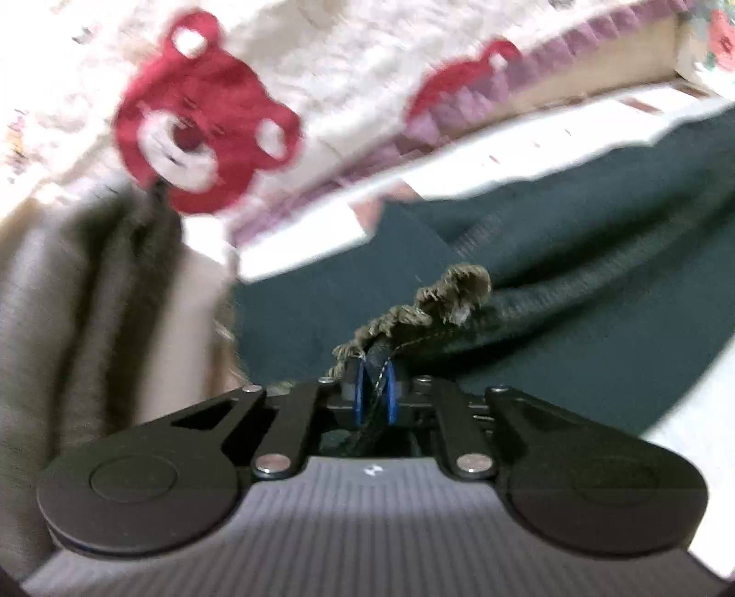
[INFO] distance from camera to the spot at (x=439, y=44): 33 centimeters
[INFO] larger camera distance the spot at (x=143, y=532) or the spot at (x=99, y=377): The spot at (x=99, y=377)
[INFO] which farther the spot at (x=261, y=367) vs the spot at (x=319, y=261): The spot at (x=319, y=261)
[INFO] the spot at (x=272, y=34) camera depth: 29 centimeters
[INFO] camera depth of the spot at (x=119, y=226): 19 centimeters
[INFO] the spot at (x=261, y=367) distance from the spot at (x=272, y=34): 34 centimeters
